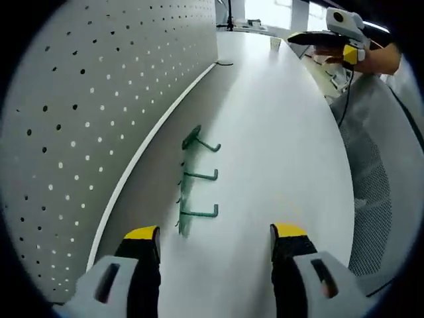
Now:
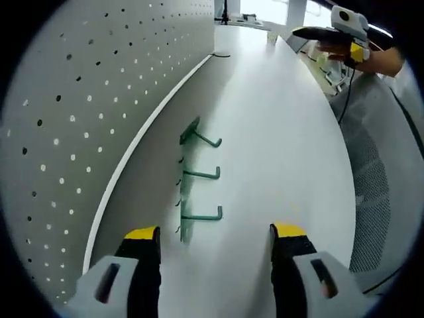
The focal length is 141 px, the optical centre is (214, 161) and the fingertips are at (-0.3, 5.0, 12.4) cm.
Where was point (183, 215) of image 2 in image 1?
[182, 211]
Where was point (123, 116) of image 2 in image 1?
[132, 123]
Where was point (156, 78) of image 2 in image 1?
[161, 88]
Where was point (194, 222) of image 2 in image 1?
[192, 218]
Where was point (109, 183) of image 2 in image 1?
[117, 186]
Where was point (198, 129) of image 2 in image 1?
[199, 136]
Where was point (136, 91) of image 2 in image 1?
[143, 101]
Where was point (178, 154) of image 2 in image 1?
[180, 158]
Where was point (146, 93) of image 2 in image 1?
[152, 103]
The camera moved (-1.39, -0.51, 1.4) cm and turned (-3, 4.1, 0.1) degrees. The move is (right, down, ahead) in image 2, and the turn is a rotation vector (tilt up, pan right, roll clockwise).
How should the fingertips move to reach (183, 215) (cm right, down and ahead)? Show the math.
Same point in image 1: (182, 211)
Lens distortion: small
With the camera's turn undone = (182, 211) rotated by (3, -4.1, -0.1) degrees = (172, 204)
Disparity in x = 172 - 183 = -11 px
Pixels from centre = 172 - 214 = -42 px
Depth = (focal length × move right - pixels from centre × move ahead) / disparity = (141 × (-1.39) - (-42) × 1.4) / (-11) = (-195.99 - (-58.8)) / (-11) = -137.19 / (-11) = 12.5 cm
Right of the camera ≈ -2.9 cm
Down from the camera ≈ 5.1 cm
Offset = (right, down, depth) - fingertips = (-2.9, 5.1, 12.5) - (-0.3, 5.0, 12.4) = (-2.6, 0.1, 0.1) cm
Would closing now pinch that exact spot? maybe
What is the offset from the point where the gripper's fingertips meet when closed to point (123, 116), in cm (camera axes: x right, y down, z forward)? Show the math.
Same point in image 1: (132, 123)
Lens distortion: too large to triangulate
Depth by eye ≈ 13.9 cm
Right of the camera ≈ -11.1 cm
Down from the camera ≈ -5.5 cm
Offset = (right, down, depth) - fingertips = (-11.1, -5.5, 13.9) - (-0.3, 5.0, 12.4) = (-10.8, -10.5, 1.5) cm
Would closing now pinch that exact spot? no
